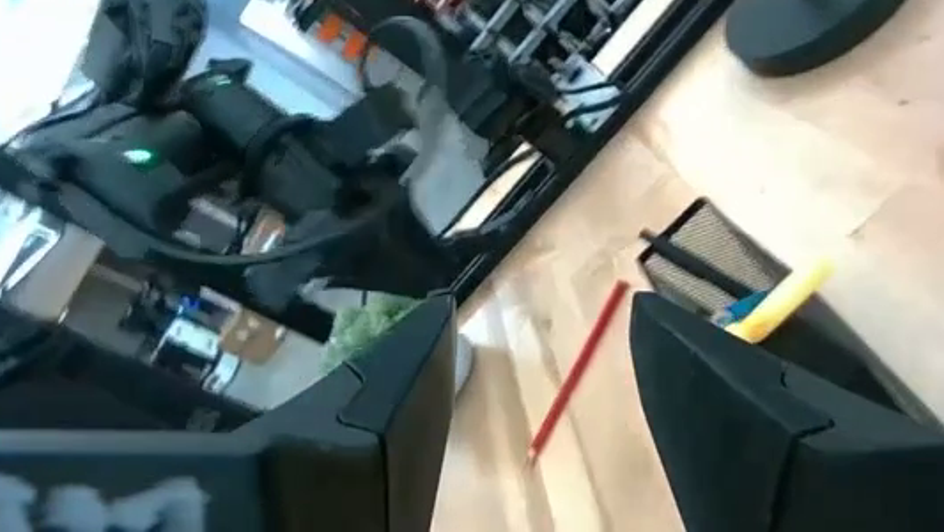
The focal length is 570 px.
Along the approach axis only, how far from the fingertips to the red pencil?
Around 339 millimetres to go.
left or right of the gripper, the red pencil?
That's right.
